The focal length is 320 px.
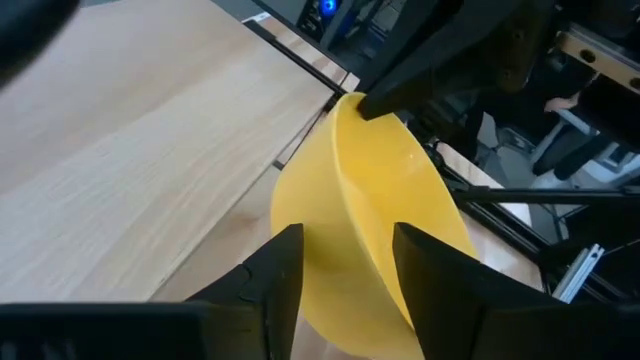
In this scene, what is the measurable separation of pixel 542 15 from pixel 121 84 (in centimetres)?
25.3

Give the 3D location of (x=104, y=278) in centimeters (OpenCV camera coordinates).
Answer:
(-10.7, 4.7, 15.8)

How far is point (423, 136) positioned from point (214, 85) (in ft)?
1.301

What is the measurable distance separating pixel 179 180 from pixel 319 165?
0.409 ft

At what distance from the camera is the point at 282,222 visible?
13.0 cm

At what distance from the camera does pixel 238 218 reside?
0.385 metres

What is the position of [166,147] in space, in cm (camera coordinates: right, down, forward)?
(-10.6, -2.4, 21.9)

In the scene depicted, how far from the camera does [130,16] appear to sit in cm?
27.9

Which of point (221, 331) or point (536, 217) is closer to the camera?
point (221, 331)

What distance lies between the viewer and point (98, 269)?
15.9cm

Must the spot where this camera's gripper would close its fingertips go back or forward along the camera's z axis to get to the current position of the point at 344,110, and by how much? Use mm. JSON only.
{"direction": "forward", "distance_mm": 35}

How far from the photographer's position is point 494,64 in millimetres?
148

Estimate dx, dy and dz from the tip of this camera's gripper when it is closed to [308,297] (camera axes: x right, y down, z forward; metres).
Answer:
(-0.015, 0.021, 0.004)

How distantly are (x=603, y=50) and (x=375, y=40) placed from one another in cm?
279.2

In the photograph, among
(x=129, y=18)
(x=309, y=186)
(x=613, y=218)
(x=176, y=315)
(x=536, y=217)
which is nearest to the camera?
(x=176, y=315)

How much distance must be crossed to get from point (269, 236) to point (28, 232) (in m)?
0.252

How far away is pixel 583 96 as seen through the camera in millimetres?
143

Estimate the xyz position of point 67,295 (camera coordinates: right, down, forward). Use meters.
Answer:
(-0.117, 0.052, 0.148)

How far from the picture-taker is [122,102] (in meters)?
0.223

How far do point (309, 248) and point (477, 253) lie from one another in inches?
21.20

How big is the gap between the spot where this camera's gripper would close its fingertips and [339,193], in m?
0.016

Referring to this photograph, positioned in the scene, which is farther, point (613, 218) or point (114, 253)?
point (613, 218)

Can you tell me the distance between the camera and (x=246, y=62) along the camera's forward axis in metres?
0.320

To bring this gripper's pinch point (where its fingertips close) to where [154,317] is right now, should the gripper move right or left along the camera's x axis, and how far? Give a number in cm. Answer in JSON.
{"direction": "left", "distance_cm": 2.8}

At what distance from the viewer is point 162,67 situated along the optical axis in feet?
0.857

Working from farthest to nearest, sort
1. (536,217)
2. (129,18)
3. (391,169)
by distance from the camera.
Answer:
(536,217) > (129,18) > (391,169)
